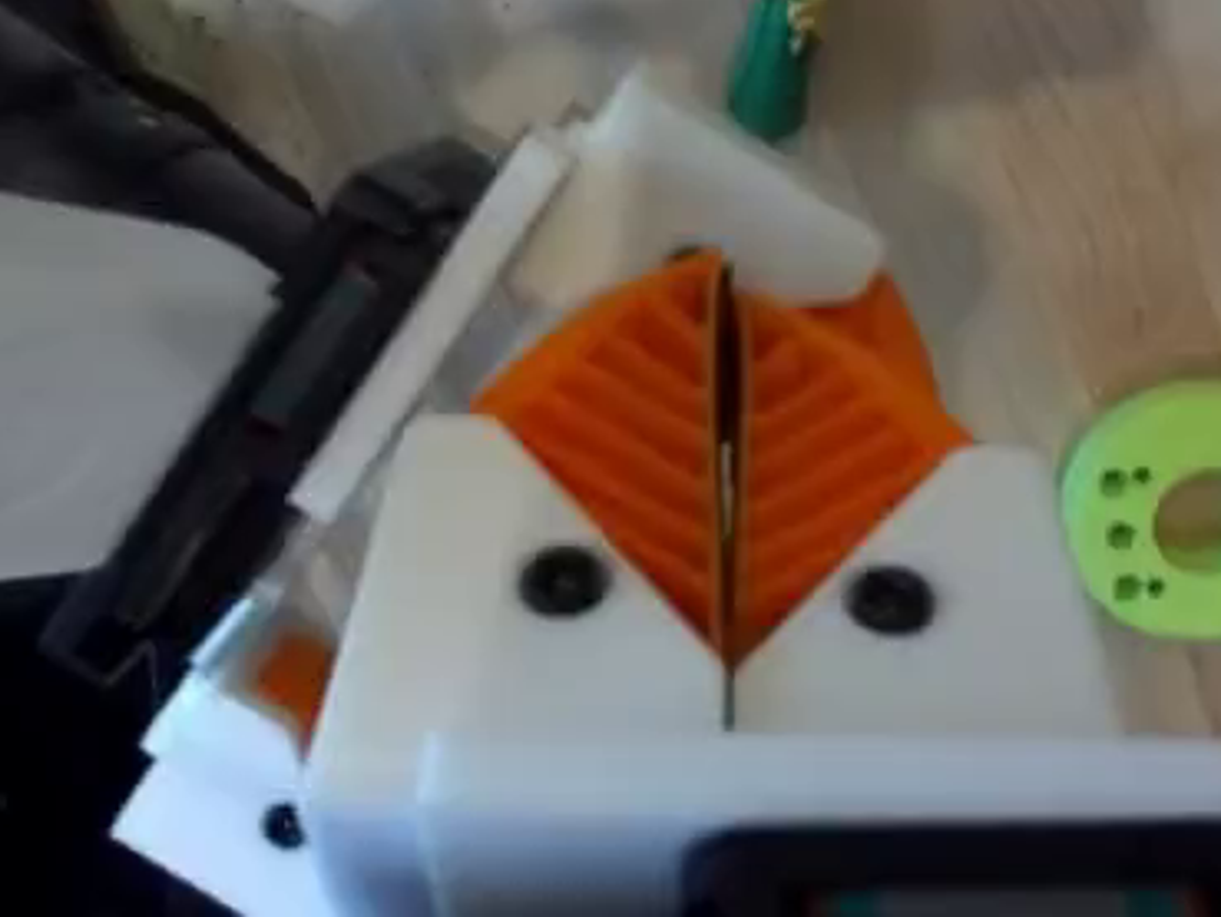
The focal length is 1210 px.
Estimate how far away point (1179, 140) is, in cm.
38.0
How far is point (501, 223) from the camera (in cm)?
19.4
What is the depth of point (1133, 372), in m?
0.398
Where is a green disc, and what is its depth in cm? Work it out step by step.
Location: (1199, 425)
Edges: (1206, 382), (1206, 637)
Size in the image = 637 - 382 = 255 px
True size ≈ 8.6 cm
Depth = focal length * true size / size in the image = 1210 * 8.6 / 255 = 40.8 cm
